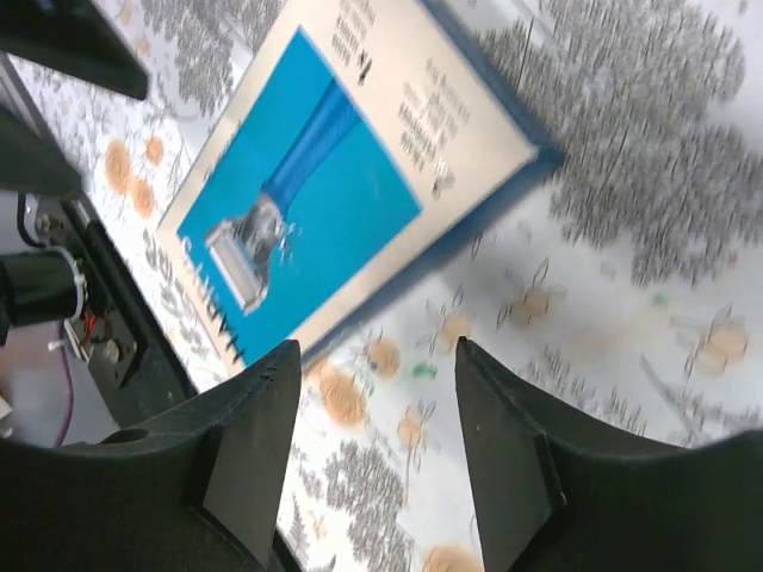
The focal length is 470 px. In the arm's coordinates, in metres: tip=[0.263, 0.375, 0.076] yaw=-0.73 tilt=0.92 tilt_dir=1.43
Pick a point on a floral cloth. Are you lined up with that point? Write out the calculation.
Floral cloth: at (610, 288)
Going straight down, the gripper lands at: (464, 319)
Error right in the image ≈ 0.056 m
Error up in the image ≈ 0.018 m
Image right, in the arm's axes = (cos(yaw), sin(yaw)) = (cos(-0.73), sin(-0.73)) = (0.745, -0.667)
Image up, in the arm's axes = (-sin(yaw), cos(yaw)) = (0.667, 0.745)
Move = error right * image right + error up * image up = 0.056 * (0.745, -0.667) + 0.018 * (0.667, 0.745) = (0.054, -0.024) m
Goal = tip + move = (0.263, 0.375) + (0.054, -0.024) = (0.317, 0.351) m
Length of the move = sqrt(0.054^2 + (-0.024)^2) = 0.059 m
Lined up (within 0.02 m)? 0.059 >= 0.02, so no
